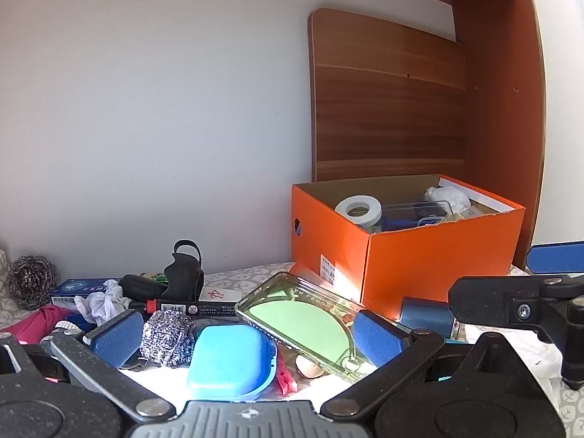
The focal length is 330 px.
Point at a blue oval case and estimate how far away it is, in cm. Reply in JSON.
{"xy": [234, 359], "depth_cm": 19.0}
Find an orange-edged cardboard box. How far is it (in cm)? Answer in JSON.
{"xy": [388, 267], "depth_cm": 25.0}
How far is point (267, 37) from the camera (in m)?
0.34
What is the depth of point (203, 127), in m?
0.35
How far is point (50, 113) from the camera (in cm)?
29.9
